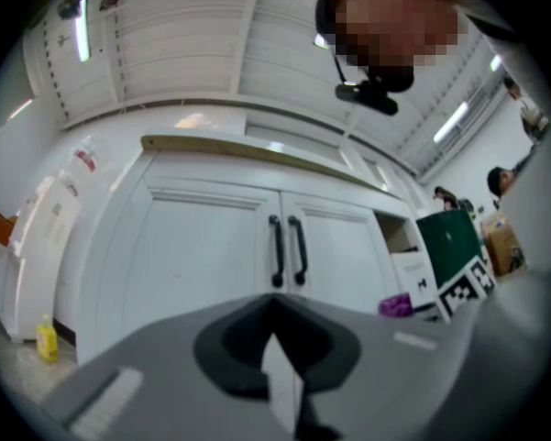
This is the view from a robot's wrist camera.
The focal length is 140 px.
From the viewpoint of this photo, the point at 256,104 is 1693 millimeters away.
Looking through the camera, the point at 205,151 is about 284 millimeters away.
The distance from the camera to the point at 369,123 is 1971 millimeters.
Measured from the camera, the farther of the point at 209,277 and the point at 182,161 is the point at 182,161.
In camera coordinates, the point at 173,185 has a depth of 220 millimeters.
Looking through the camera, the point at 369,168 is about 2227 millimeters away.
